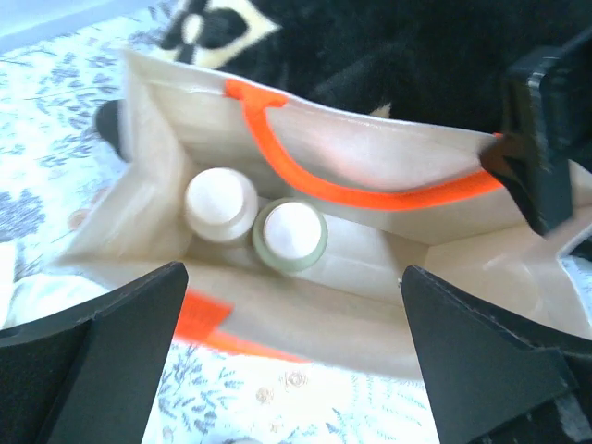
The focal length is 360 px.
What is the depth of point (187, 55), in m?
0.298
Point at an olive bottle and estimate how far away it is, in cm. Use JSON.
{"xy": [290, 234], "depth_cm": 29.3}
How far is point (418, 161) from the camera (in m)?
0.271
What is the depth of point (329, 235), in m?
0.447
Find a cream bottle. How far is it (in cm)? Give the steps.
Pixel: (220, 203)
Endpoints: (203, 239), (237, 171)
Apparent span = √((237 - 203)² + (239 - 171)²) = 76 px
Physical span ≈ 6.3 cm
Distance from the camera = focal length · physical span / apparent span = 360 · 6.3 / 76 = 29.8 cm
